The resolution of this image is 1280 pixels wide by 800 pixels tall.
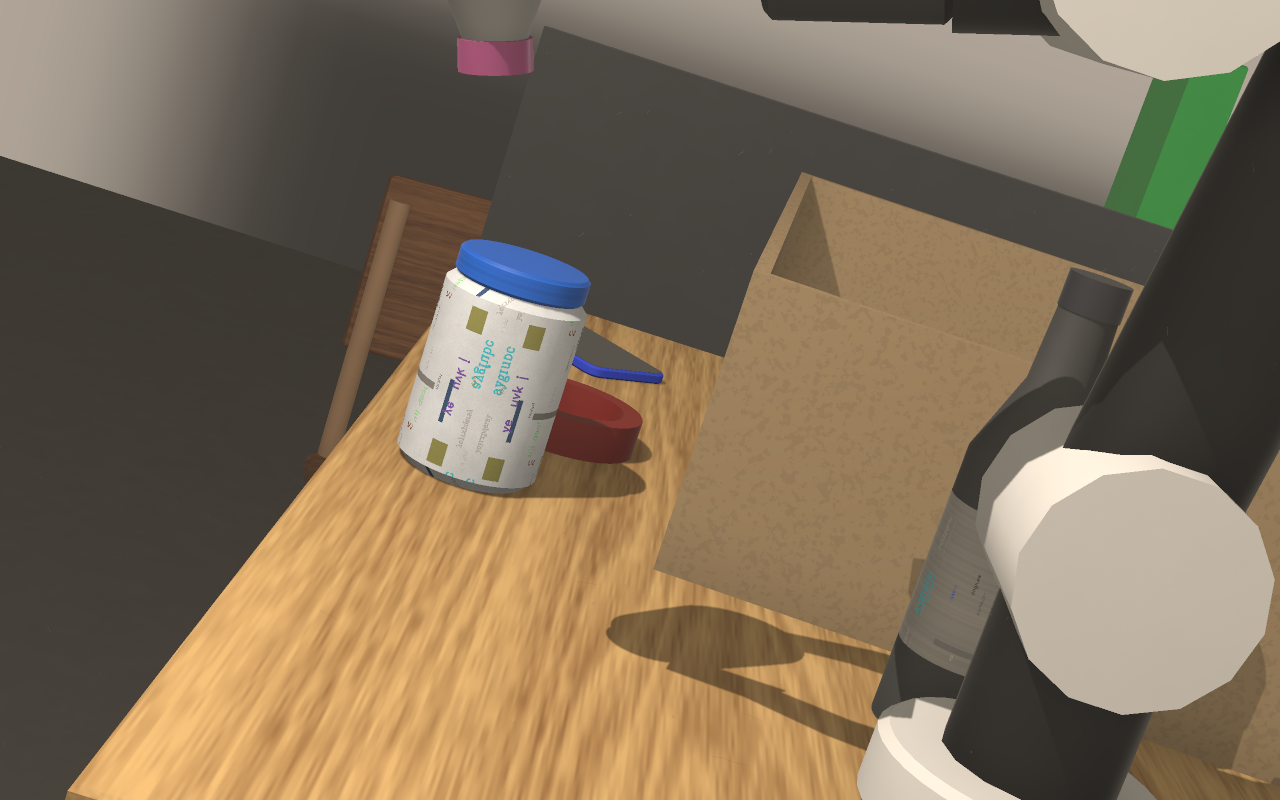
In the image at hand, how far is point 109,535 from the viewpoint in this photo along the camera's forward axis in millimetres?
3217

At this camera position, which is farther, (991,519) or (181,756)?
(991,519)

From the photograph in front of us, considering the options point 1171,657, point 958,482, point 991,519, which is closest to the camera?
point 1171,657

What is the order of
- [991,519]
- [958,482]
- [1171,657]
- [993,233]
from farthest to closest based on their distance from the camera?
[993,233] > [958,482] > [991,519] > [1171,657]

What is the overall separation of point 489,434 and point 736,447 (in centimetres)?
13.8

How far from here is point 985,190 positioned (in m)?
1.695

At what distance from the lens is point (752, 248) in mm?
1716

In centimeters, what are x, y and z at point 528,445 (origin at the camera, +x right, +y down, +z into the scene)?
(-6.2, 2.5, 103.4)

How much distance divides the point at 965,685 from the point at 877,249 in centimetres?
79.7

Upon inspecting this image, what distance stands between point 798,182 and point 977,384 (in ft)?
1.717

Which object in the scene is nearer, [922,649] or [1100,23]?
[1100,23]

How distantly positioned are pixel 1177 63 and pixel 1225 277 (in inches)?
4.19

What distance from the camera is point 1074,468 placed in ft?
2.405

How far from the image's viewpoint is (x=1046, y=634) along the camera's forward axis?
72.4cm

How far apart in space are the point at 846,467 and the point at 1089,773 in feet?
0.851

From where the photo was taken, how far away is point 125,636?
286.5 centimetres

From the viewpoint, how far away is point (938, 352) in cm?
95.8

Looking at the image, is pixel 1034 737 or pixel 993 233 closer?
pixel 1034 737

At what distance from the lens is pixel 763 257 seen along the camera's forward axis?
1.016 meters

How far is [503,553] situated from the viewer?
95.1 cm

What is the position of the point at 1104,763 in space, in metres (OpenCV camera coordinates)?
(0.188, 0.147, 0.757)

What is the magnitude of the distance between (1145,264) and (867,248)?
0.319 m

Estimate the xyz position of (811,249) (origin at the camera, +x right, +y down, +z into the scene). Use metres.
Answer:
(0.142, -0.125, 1.547)
